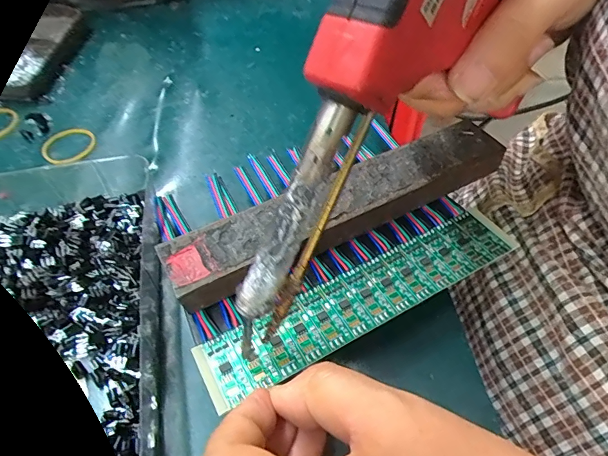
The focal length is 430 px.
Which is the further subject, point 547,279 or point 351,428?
point 547,279

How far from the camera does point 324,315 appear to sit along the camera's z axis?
0.645 feet

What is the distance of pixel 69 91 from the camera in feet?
1.06

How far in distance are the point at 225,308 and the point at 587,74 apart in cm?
18.6

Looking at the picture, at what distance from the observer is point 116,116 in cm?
30.9

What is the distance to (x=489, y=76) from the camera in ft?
0.55

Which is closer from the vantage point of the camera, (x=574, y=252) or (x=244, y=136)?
(x=574, y=252)

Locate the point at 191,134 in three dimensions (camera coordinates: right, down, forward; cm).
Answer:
(-7.8, -6.5, 29.7)

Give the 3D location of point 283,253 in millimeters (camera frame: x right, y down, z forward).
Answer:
(-7, 9, 155)

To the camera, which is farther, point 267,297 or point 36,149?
point 36,149

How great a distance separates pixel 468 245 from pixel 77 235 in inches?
8.24

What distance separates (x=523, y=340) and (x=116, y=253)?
0.22 m

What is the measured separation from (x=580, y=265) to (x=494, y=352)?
0.06 meters

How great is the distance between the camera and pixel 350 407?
0.444ft

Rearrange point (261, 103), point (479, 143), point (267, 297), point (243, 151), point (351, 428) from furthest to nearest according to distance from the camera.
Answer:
point (261, 103) → point (243, 151) → point (479, 143) → point (267, 297) → point (351, 428)

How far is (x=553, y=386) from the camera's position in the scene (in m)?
0.21

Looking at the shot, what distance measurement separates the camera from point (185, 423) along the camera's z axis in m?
0.18

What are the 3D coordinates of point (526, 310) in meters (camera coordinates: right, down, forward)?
(0.117, 0.043, 0.225)

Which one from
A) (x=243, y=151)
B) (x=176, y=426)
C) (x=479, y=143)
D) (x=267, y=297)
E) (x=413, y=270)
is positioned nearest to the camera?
(x=267, y=297)

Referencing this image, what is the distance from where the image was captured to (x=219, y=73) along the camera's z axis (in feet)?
1.11

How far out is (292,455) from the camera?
16.1cm

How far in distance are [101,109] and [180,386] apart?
220 millimetres

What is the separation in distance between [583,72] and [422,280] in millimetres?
113
